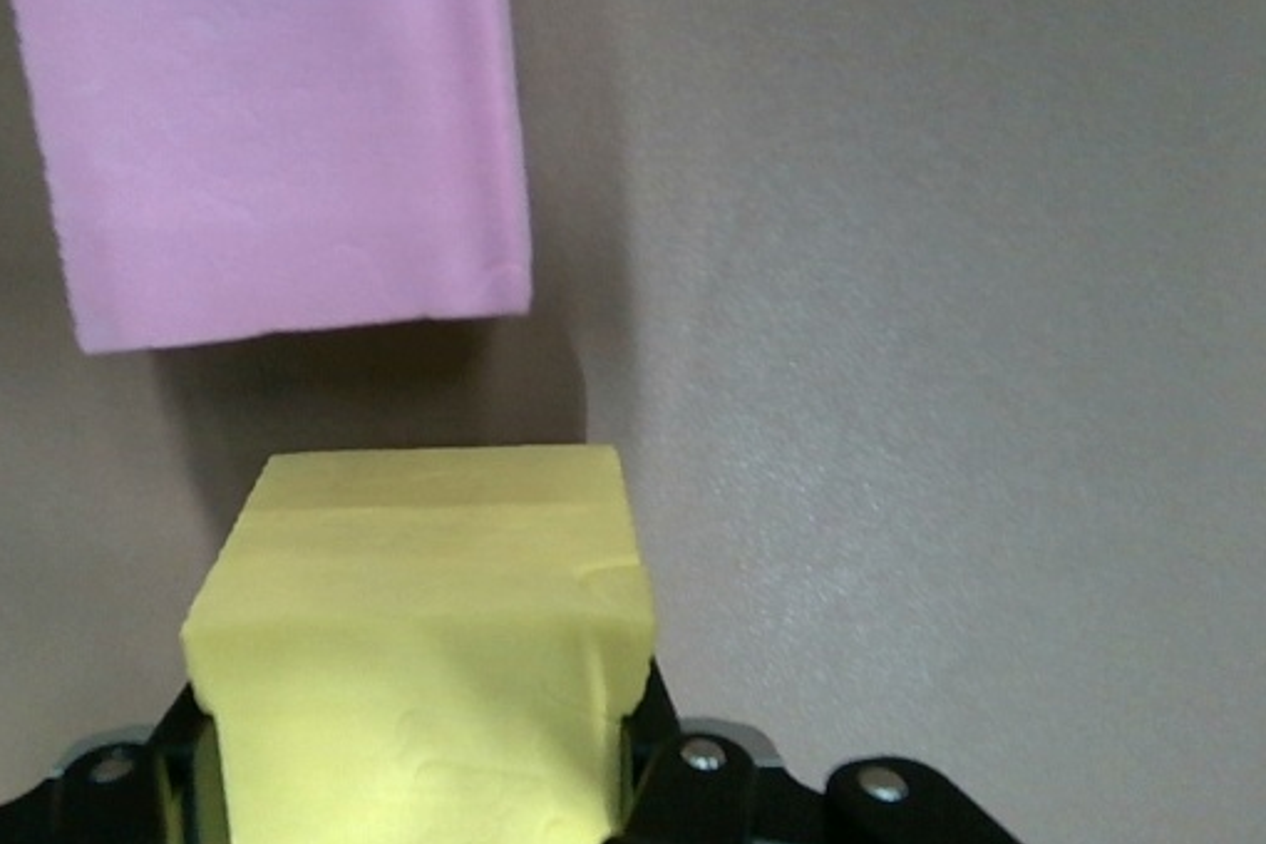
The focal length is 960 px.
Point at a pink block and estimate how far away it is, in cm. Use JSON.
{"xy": [269, 48], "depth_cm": 12.4}
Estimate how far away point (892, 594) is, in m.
0.196
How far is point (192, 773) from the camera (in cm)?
12.0
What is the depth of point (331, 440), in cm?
19.3
